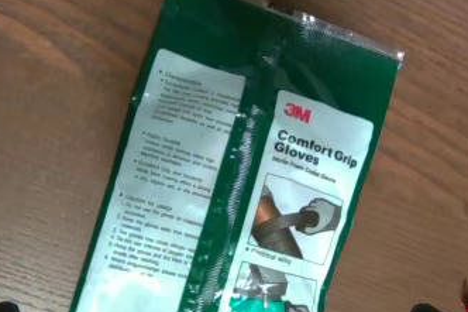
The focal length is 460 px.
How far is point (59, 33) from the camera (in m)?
0.245
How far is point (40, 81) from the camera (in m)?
0.242
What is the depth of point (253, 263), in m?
0.240
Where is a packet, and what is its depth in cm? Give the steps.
Location: (260, 98)
Edge pixels: (106, 190), (338, 259)
Span in pixels = √((338 − 106)² + (259 − 190)²) = 242 px
Actual span ≈ 13.3 cm
Distance from the camera = focal length × actual span / span in pixels = 460 × 13.3 / 242 = 25.3 cm
